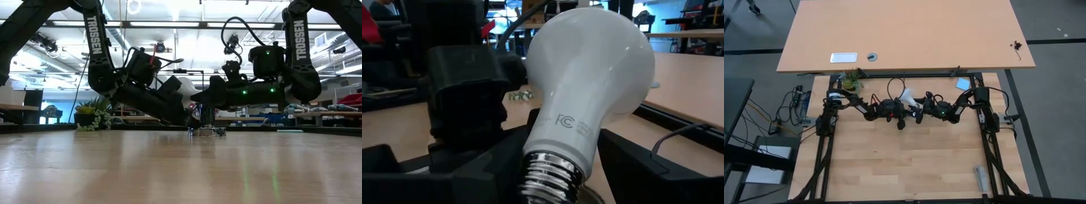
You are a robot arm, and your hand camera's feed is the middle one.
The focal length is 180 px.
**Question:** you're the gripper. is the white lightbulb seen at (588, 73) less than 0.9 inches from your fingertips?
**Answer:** No.

